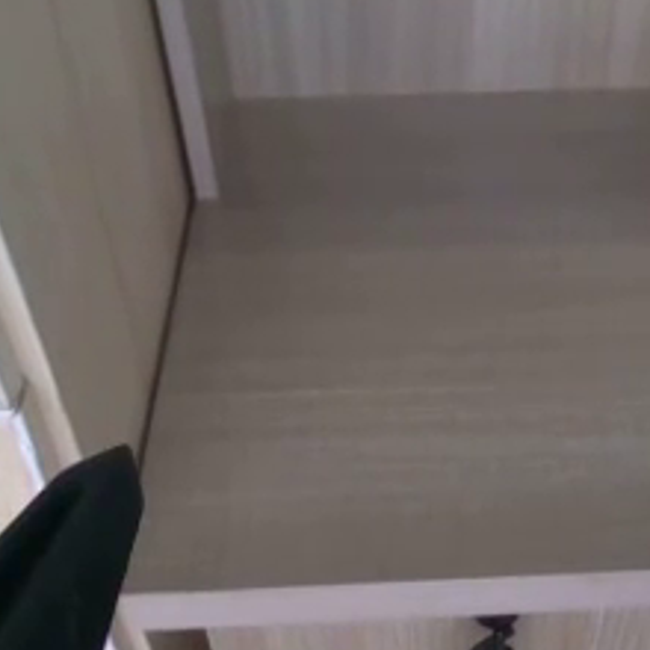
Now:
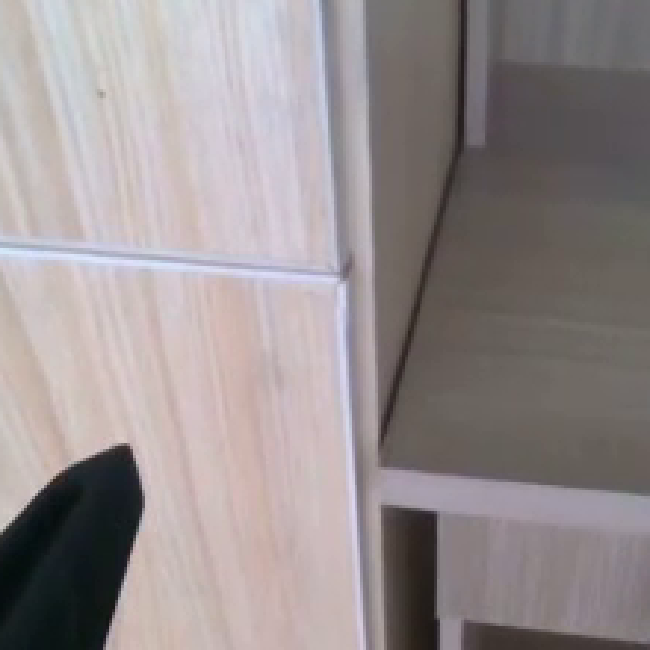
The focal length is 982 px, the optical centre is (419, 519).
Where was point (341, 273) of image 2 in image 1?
[13, 405]
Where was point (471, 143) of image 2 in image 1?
[203, 197]
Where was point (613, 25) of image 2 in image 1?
[339, 48]
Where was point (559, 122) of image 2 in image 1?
[295, 161]
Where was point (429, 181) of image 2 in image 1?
[143, 255]
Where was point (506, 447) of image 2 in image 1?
[261, 549]
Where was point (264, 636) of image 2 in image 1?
out of view
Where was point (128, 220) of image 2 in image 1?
out of view
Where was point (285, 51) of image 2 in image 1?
out of view
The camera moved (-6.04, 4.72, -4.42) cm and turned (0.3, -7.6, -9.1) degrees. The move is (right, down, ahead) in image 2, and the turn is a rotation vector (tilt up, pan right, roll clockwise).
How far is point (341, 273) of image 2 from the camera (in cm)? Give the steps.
In image 1: (13, 405)
Lens distortion: small
With the camera's turn undone = (13, 405) rotated by (-0.3, 7.6, 9.1) degrees = (179, 365)
Parallax in x = 179 - 341 = -162 px
Pixels from centre = 179 - 419 = -240 px
Depth = (focal length * move right - pixels from centre * move ahead) / parallax = (982 * (-6.04) - (-240) * (-4.42)) / (-162) = (-5931.28 - 1060.8) / (-162) = -6992.08 / (-162) = 43.2 cm
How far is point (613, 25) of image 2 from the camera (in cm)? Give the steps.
In image 1: (339, 48)
Lens distortion: too large to triangulate
Depth by eye ≈ 76.4 cm
